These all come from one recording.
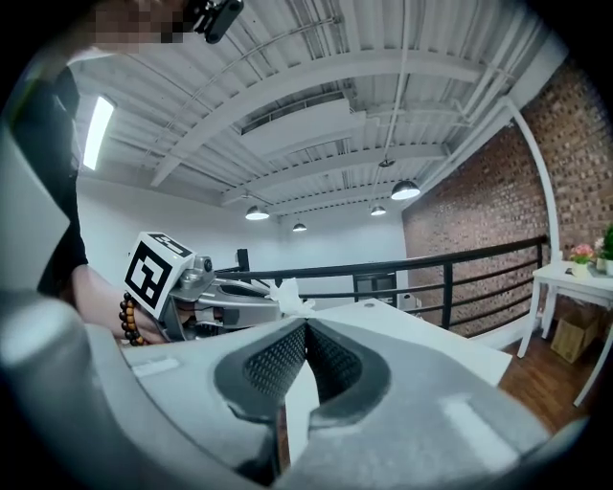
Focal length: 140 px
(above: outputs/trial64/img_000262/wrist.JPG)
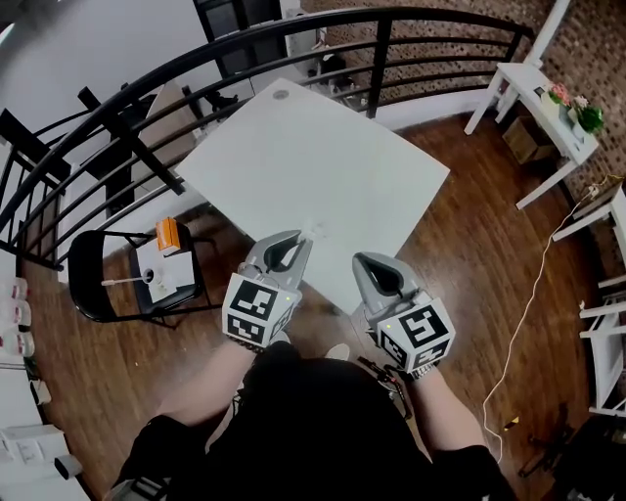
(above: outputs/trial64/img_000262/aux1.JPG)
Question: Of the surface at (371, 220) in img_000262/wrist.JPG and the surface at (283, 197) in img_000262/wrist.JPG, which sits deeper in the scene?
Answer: The surface at (371, 220) in img_000262/wrist.JPG

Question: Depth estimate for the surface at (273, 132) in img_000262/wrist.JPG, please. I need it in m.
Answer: 1.53 m

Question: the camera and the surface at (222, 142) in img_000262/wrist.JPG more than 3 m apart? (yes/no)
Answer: No

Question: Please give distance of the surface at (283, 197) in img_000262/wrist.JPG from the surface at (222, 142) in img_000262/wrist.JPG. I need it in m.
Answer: 2.86 m

